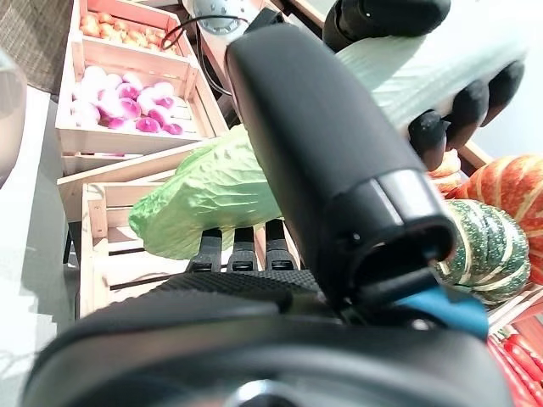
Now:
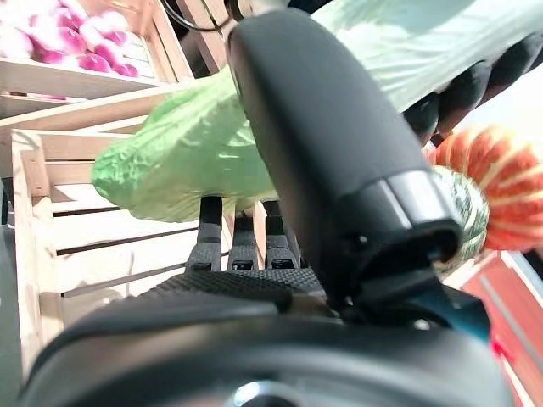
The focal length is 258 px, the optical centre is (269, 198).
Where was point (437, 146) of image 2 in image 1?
[467, 178]
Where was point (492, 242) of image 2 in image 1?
[539, 275]
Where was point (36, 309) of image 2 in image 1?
hidden
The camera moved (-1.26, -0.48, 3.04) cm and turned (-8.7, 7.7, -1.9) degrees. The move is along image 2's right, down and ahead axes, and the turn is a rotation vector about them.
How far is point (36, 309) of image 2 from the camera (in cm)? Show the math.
In image 1: hidden, so can't triangulate
Depth ≈ 32.3 cm
